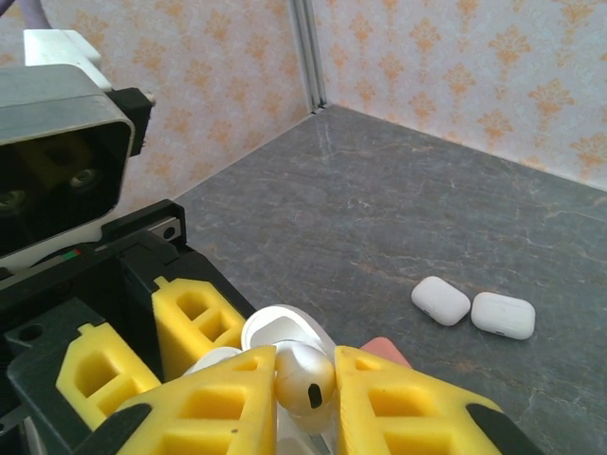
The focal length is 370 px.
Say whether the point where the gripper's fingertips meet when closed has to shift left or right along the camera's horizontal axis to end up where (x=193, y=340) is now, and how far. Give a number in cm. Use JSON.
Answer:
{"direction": "left", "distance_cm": 3.7}

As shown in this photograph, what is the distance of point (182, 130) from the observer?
0.730m

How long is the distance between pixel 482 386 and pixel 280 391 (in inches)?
13.48

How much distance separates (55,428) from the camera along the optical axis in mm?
90

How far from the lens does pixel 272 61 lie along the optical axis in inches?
31.35

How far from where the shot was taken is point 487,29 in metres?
0.534

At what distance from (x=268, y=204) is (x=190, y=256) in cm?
48.5

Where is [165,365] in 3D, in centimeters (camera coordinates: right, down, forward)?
(-5.2, 5.2, 13.5)

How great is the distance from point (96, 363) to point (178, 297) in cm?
3.1

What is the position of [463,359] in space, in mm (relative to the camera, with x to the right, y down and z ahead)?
(159, 138, 376)

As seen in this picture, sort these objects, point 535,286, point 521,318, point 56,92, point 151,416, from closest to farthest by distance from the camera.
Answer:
1. point 151,416
2. point 56,92
3. point 521,318
4. point 535,286

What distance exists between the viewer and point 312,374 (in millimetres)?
84

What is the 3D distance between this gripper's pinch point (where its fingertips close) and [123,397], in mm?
53

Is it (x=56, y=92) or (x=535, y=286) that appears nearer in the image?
(x=56, y=92)

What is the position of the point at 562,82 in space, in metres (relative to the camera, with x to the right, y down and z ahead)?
(0.346, -0.192, 0.498)

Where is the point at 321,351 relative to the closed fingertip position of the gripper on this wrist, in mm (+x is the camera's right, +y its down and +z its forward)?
(3, -3, 2)

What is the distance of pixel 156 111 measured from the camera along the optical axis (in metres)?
0.683

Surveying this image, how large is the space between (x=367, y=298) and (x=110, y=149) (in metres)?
0.393

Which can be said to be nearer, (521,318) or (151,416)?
(151,416)

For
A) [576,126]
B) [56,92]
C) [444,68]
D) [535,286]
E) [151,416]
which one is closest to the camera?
[151,416]

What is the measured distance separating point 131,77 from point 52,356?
2.115ft

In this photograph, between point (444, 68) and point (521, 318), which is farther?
point (444, 68)

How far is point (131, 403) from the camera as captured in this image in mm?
64

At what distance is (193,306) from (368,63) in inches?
28.32

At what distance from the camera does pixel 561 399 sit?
334 mm

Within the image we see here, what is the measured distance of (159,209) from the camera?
0.523 feet

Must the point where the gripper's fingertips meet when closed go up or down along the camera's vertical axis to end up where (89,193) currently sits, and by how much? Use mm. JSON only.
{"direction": "up", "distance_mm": 44}
